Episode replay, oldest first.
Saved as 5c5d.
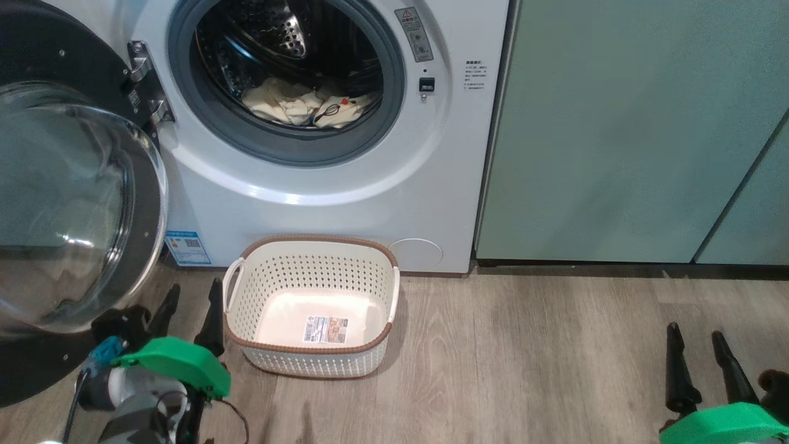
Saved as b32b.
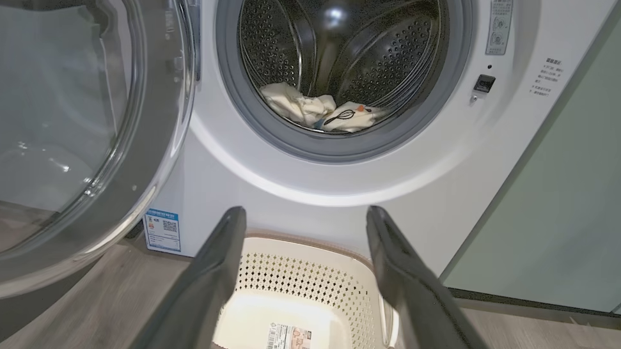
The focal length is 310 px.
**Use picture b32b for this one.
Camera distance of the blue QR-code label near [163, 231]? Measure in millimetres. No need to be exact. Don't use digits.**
six hundred eight millimetres

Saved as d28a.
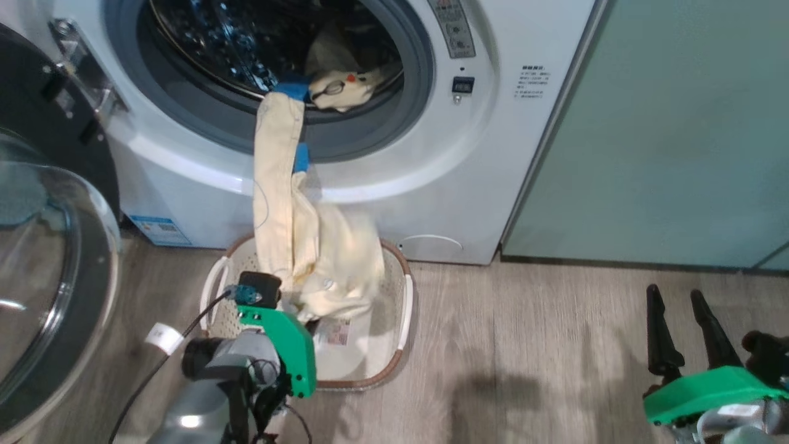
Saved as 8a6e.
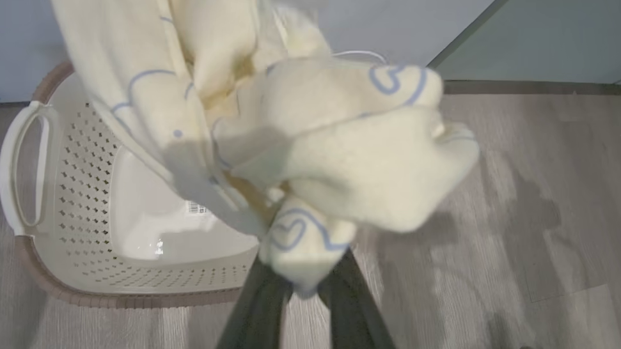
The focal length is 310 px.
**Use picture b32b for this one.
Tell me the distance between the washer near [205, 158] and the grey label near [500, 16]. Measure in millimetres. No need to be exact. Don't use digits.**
four hundred forty-seven millimetres

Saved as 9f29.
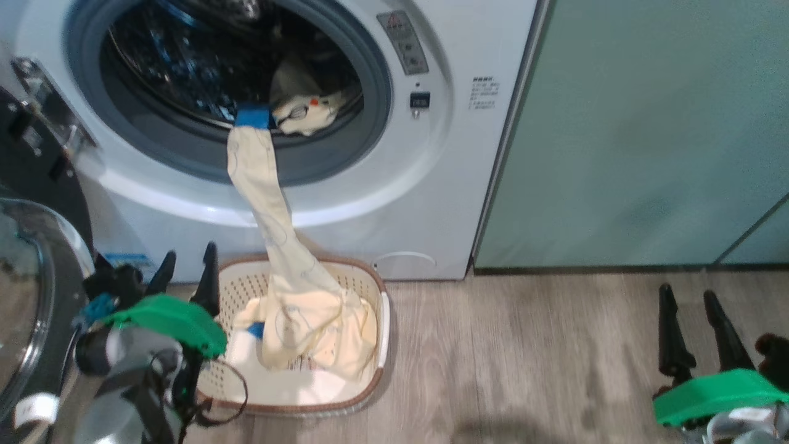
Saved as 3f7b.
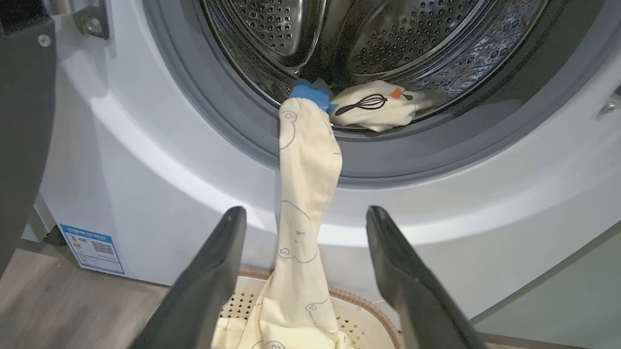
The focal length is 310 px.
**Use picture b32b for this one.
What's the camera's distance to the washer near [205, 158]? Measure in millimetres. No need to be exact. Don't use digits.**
four hundred ninety-six millimetres

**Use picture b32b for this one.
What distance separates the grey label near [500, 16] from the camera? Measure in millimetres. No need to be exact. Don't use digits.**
three hundred sixty-seven millimetres

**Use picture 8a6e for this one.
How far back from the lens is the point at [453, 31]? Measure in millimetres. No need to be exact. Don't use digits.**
three hundred twenty-five millimetres

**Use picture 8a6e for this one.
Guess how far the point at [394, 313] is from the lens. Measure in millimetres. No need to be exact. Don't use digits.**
four hundred sixty-three millimetres

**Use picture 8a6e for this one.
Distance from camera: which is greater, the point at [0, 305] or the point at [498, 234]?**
the point at [498, 234]

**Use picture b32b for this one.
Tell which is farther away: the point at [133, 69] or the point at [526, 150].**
the point at [526, 150]

